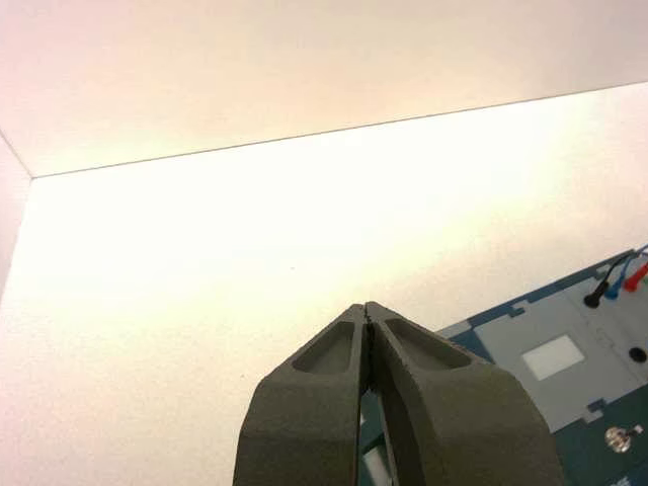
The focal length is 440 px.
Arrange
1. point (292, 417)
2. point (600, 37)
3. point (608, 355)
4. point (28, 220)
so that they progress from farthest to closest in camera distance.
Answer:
point (600, 37) → point (28, 220) → point (608, 355) → point (292, 417)

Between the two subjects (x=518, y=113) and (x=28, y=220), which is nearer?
(x=28, y=220)

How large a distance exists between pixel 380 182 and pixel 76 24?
40.8 cm

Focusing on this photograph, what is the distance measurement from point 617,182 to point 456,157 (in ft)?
0.737

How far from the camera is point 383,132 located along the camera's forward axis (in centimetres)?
68.0

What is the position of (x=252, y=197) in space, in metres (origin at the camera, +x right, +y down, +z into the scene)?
(-0.097, -0.062, 0.604)

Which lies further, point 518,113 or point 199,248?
point 518,113

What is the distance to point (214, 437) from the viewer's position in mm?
419

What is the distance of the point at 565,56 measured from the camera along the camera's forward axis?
0.667 m

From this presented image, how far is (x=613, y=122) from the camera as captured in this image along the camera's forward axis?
68.0 centimetres

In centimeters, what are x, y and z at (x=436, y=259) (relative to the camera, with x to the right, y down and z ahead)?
(13.8, 2.1, 53.4)

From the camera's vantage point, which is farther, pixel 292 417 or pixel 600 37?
pixel 600 37

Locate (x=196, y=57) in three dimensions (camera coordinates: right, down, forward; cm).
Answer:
(-15.8, -23.2, 55.2)

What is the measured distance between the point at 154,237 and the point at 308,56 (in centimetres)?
31.1

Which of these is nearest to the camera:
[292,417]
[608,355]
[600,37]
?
[292,417]

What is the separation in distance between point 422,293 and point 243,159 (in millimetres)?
329

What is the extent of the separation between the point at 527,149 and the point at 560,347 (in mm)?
372

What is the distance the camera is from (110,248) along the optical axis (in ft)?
1.836

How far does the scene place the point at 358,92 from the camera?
64.2 cm

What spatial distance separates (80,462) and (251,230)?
304 millimetres

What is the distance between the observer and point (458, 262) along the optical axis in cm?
53.0

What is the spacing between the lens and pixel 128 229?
578 mm

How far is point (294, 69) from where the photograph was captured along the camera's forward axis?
59.3 cm
